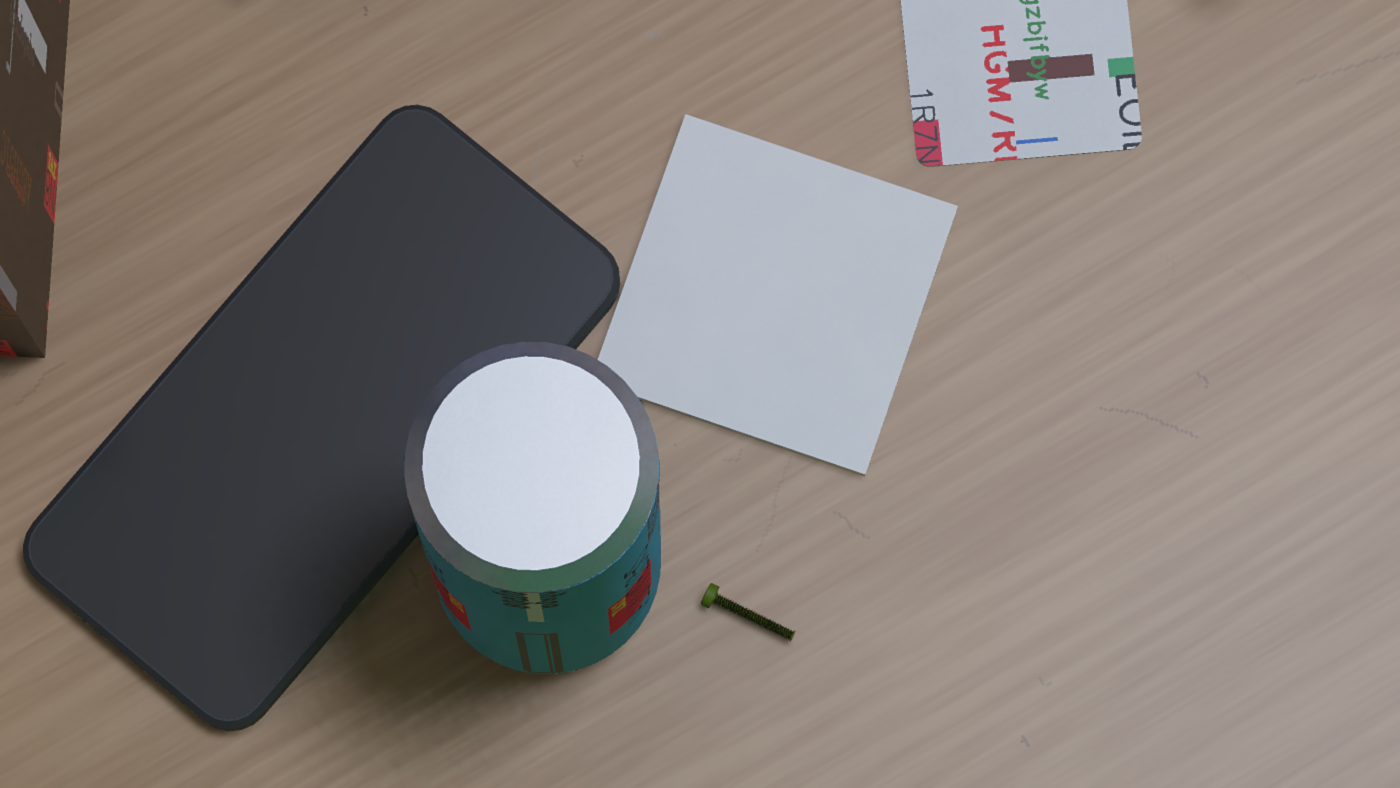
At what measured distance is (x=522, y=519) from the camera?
100.5cm

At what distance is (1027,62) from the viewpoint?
3.813ft

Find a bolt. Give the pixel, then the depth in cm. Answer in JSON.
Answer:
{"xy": [743, 612], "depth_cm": 113.3}

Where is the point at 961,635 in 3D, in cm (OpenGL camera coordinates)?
(6.1, -5.6, -113.7)

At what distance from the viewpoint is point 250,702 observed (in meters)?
1.124

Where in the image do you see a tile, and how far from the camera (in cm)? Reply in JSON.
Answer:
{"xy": [776, 294], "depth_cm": 114.9}

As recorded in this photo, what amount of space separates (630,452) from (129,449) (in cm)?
17.4

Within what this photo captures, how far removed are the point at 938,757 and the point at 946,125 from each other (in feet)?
0.496

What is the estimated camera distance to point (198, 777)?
1129 millimetres

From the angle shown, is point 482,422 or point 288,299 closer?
point 482,422

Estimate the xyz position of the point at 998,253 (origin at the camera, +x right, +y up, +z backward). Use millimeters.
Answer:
(71, 33, -1154)

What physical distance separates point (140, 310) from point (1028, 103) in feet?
0.711

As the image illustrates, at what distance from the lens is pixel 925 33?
1163mm

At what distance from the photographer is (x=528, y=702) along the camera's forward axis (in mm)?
1133

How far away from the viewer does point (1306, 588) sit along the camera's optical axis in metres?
1.139

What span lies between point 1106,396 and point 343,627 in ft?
0.615

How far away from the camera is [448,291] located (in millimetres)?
1143
